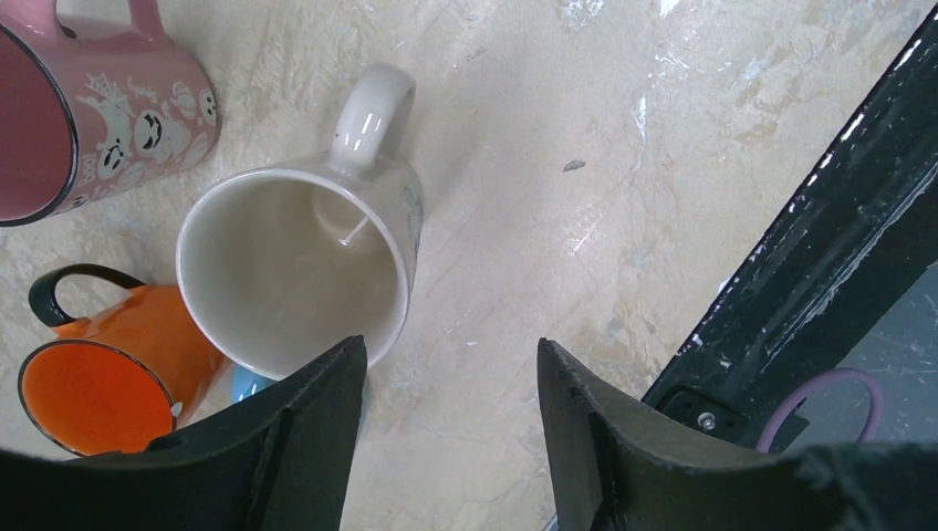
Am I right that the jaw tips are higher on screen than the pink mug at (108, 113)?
no
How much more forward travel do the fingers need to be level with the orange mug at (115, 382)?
roughly 57 mm
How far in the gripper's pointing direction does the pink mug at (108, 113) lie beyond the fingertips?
roughly 103 mm
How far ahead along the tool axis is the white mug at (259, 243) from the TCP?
roughly 70 mm
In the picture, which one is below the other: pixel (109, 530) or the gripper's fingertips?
pixel (109, 530)
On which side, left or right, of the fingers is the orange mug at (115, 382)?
left
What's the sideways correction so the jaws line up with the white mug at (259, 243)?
left by 89 mm
